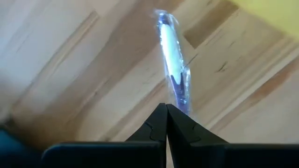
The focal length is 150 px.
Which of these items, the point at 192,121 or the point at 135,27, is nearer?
the point at 192,121

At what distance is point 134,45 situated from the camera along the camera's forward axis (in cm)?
15.2

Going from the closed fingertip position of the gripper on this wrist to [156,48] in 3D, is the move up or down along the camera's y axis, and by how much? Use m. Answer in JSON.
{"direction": "up", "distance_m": 0.057}

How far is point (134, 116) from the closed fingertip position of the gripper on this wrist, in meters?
0.07

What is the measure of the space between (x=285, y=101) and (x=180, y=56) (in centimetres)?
14.6

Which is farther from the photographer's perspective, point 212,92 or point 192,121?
point 212,92

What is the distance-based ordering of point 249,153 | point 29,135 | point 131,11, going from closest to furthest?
point 249,153 < point 131,11 < point 29,135

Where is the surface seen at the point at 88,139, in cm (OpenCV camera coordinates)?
(-7.0, 6.1, 17.0)

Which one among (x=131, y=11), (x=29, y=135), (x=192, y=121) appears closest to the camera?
(x=192, y=121)

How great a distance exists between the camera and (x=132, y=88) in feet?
0.54

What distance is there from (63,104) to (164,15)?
138 mm

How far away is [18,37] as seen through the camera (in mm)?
140

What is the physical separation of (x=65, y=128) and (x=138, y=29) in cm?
13.1

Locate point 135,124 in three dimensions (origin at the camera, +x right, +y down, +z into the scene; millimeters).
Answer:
(-17, 45, 174)

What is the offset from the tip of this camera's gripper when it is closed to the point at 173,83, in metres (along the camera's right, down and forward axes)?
(0.015, -0.021, 0.056)

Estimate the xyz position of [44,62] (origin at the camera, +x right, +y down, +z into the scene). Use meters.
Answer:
(-0.104, -0.022, 0.148)

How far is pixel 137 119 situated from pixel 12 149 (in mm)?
131

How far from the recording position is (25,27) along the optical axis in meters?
0.14

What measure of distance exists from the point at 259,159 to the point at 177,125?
0.04 m

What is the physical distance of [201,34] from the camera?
0.15m

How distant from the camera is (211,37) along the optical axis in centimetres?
15.6

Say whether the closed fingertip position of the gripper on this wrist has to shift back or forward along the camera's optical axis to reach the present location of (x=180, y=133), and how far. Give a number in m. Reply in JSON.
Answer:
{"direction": "back", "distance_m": 0.044}

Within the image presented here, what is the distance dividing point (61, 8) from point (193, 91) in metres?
0.15

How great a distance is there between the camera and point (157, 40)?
15.3 centimetres

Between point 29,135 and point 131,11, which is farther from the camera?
point 29,135

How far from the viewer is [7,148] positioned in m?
0.15

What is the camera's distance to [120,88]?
6.37 inches
